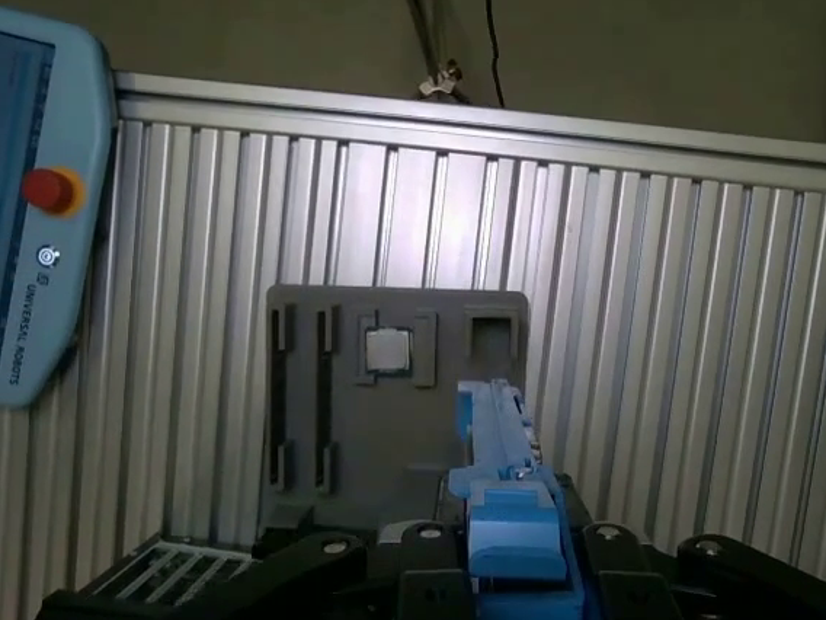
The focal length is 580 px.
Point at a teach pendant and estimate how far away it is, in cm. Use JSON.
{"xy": [39, 195], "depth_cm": 40.9}
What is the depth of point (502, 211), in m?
0.448
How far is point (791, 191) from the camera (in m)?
0.440
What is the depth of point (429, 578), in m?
0.094
